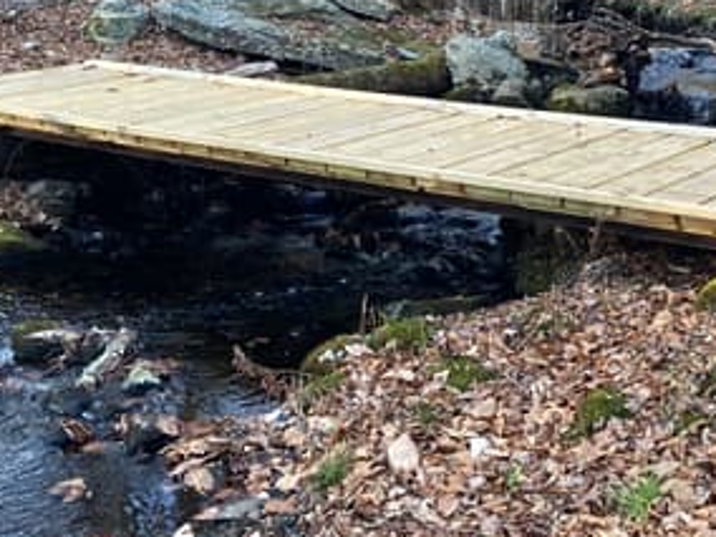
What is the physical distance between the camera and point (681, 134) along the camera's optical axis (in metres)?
8.16

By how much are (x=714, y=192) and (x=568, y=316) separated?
3.64 ft

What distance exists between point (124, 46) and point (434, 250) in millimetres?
5153

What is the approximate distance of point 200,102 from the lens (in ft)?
32.4

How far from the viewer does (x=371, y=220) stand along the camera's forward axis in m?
10.2

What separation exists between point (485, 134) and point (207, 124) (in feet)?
6.90

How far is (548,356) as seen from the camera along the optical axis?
6229mm

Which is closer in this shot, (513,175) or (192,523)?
(192,523)

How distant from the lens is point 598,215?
683cm

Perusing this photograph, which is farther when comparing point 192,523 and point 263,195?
point 263,195

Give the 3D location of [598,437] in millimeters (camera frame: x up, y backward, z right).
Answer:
(-738, -5249, 1057)

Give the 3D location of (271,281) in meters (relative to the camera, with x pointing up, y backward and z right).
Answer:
(-0.09, -8.91, -0.63)

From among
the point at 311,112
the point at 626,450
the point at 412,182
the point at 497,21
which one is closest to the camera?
the point at 626,450

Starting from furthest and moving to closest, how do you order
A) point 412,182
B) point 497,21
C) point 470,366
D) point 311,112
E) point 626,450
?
point 497,21, point 311,112, point 412,182, point 470,366, point 626,450

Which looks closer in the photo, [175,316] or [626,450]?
[626,450]

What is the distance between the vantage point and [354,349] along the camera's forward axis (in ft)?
22.8

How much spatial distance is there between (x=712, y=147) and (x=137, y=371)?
3933 millimetres

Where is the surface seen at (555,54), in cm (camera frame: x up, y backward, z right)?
(266, -1475, 246)

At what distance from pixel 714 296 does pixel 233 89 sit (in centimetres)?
535

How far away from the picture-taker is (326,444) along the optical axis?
6.05 metres

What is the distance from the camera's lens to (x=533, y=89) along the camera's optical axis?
12465 mm

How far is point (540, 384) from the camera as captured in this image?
5944mm

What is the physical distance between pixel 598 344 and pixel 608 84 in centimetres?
774
